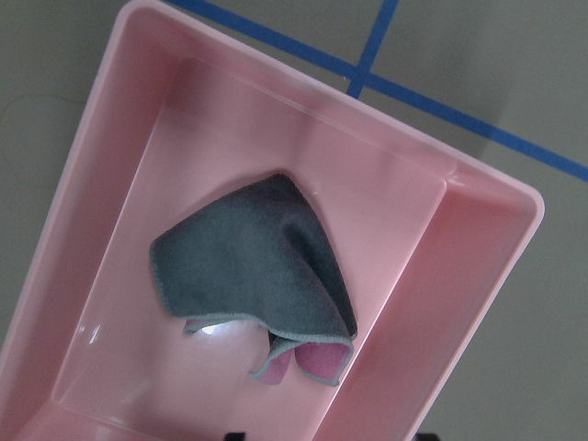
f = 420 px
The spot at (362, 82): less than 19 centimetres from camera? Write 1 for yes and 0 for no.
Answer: 0
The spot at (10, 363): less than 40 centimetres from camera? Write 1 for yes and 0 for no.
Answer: 1
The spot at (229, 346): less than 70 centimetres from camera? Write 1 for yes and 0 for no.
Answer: 1
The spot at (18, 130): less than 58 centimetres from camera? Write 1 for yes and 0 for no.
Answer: 1
